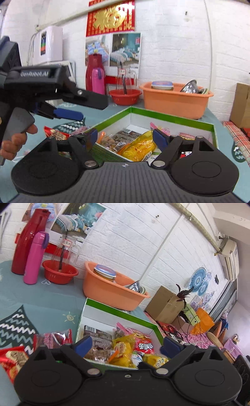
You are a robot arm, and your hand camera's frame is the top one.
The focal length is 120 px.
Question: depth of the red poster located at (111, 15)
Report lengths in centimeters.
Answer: 61.4 centimeters

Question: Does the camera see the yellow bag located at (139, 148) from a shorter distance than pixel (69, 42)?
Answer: Yes

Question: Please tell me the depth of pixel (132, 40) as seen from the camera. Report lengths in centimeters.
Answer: 61.7 centimeters

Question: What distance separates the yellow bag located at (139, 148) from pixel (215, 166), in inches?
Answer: 7.0 inches

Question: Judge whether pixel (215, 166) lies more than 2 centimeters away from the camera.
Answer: Yes

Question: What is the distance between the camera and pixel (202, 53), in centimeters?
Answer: 52.0 centimeters

